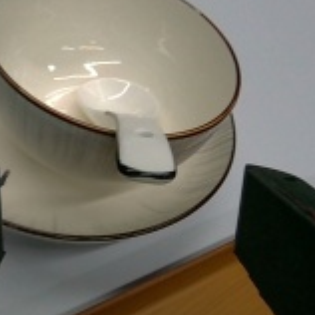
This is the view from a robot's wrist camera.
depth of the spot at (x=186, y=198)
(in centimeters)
about 20.5 centimeters
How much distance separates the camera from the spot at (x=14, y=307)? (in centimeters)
about 17.2 centimeters
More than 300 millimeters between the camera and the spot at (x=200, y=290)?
no
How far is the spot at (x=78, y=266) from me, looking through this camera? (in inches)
about 7.5 inches
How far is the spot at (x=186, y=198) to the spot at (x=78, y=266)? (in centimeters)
about 5.9 centimeters
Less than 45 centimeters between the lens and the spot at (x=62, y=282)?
yes
